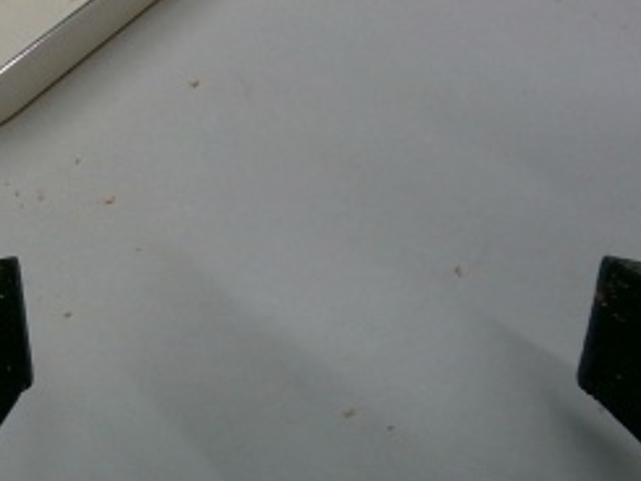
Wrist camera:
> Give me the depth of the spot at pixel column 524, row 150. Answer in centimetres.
14.1 centimetres
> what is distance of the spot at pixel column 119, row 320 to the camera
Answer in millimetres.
124 millimetres
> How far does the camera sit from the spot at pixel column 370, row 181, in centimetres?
13.9 centimetres
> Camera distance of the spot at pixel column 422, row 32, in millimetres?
165 millimetres
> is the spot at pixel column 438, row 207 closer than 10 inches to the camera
yes
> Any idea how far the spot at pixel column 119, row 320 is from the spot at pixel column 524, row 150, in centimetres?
10.2 centimetres
